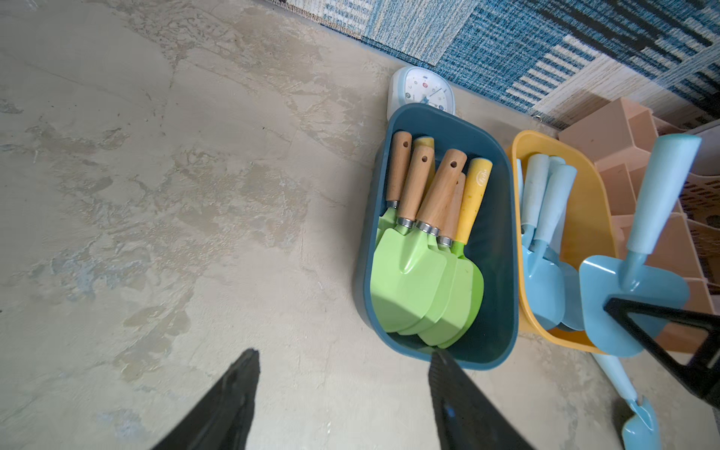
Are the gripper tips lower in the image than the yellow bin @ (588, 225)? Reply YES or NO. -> YES.
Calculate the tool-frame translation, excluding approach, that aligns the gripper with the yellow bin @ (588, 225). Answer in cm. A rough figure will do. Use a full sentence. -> It's 33cm to the right and 8cm down in the gripper's frame.
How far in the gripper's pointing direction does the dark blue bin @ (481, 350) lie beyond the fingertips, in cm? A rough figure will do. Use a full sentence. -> Ignoring sideways offset, the dark blue bin @ (481, 350) is ahead of the fingertips along the tool axis by 10cm.
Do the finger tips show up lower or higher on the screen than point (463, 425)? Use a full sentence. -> The finger tips are higher in the camera image.
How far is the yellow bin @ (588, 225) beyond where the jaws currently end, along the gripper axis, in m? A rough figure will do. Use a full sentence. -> Along the gripper's pointing direction, the yellow bin @ (588, 225) lies ahead of the fingertips by 0.24m.
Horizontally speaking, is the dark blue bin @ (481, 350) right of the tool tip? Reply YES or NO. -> YES
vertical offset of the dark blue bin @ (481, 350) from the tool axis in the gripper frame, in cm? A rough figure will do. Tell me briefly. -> Go 13cm down.
